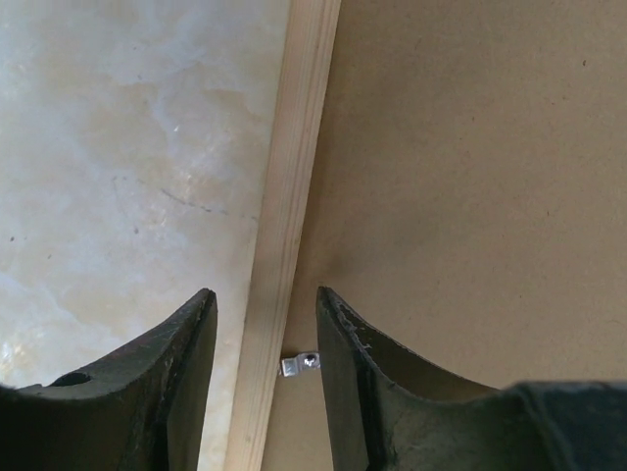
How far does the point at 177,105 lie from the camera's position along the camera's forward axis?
15.0 cm

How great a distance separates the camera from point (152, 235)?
16.1cm

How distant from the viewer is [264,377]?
17.9cm

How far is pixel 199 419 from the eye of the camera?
0.105 m

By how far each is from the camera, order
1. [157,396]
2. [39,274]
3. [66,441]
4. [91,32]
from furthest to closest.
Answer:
[39,274] > [91,32] > [157,396] > [66,441]

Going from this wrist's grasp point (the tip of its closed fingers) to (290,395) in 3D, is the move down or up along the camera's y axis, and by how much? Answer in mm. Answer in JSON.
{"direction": "down", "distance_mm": 48}

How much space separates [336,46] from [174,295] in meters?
0.112

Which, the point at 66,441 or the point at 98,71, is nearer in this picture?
the point at 66,441

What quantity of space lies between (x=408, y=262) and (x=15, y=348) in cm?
16.8

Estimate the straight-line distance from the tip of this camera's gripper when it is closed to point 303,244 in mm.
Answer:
28

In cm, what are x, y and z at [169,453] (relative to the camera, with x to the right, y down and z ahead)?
(-2.6, 3.9, 7.3)

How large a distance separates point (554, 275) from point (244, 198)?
12.7cm

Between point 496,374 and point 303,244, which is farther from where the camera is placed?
point 496,374

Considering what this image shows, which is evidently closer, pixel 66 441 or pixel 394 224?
pixel 66 441

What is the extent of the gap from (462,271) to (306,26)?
109 mm

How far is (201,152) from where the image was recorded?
154mm

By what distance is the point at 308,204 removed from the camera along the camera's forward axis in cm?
16.1

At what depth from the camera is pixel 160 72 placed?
146 mm

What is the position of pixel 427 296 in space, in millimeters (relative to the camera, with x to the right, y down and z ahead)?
(45, 25, 174)

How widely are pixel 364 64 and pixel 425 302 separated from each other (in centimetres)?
9.4

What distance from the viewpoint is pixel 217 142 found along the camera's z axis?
154 millimetres

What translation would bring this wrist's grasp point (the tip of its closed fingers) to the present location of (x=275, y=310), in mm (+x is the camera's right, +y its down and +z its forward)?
(1, 9, 23)

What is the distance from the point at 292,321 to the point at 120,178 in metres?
0.087

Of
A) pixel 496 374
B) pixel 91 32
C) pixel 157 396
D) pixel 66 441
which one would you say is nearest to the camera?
pixel 66 441

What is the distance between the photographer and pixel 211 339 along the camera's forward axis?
0.122 m

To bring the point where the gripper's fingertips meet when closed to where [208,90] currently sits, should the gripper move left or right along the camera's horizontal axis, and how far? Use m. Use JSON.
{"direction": "left", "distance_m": 0.021}

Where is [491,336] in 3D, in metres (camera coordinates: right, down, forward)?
(0.073, 0.042, 0.181)
